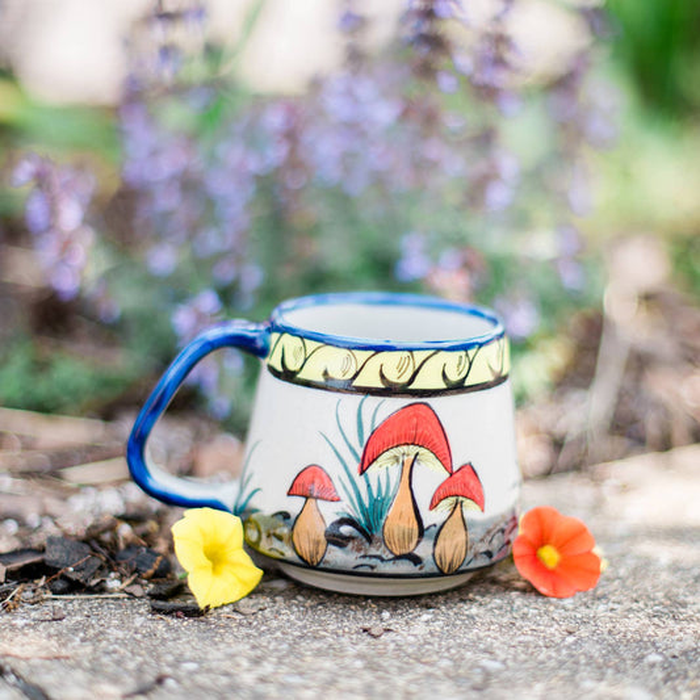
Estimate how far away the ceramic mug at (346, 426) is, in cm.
53.3
